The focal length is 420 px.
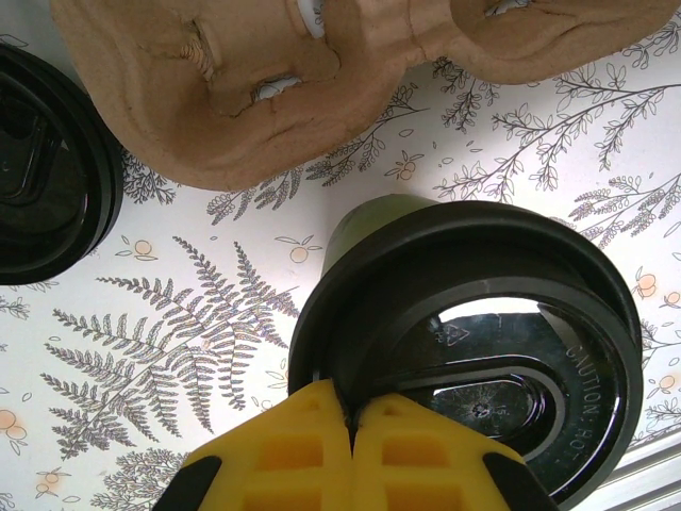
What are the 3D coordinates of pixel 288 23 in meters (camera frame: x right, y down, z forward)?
(-0.023, -0.095, 0.169)

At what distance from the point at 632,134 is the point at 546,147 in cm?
4.3

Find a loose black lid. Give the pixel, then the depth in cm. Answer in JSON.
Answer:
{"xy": [44, 171], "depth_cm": 16.5}

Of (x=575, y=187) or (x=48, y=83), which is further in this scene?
(x=575, y=187)

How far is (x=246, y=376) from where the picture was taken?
0.721 ft

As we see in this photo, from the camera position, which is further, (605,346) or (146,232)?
(146,232)

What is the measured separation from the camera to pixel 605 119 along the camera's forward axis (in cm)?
19.3

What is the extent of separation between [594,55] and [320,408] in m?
0.14

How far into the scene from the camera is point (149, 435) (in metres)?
0.23

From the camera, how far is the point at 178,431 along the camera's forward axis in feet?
0.75

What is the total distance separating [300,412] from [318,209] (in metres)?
0.13

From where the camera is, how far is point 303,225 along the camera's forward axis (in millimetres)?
198

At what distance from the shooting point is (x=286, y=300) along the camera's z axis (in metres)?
0.21

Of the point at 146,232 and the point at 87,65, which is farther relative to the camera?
the point at 146,232

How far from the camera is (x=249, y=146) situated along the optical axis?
146 millimetres

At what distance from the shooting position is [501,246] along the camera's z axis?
0.292ft

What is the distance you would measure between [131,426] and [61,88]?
0.564 feet

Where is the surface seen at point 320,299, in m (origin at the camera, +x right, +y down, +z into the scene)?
(-0.005, 0.010, 0.091)
